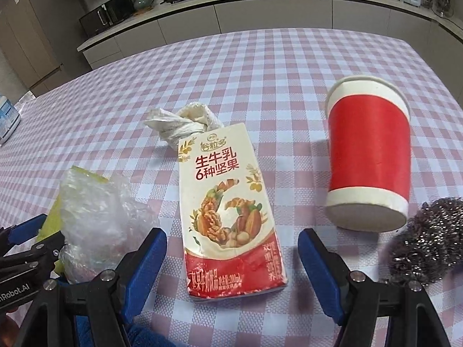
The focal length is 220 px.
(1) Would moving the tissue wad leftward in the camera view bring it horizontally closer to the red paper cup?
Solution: No
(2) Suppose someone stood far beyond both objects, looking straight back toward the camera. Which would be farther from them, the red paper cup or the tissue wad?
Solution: The red paper cup
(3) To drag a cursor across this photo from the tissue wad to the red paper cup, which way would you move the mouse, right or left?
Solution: Right
